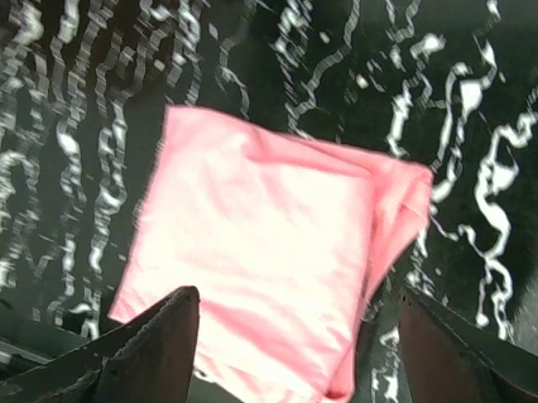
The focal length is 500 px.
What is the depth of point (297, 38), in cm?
39.4
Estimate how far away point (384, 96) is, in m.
0.366
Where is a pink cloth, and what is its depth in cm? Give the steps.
Location: (286, 226)
Edges: (232, 394), (304, 140)
Span in the image = √((304 − 232)² + (394 − 140)²) = 264 px
Real span ≈ 20.0 cm
Distance from the camera = focal length × real span ÷ span in the image = 500 × 20.0 ÷ 264 = 37.9 cm
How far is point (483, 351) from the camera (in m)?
0.093
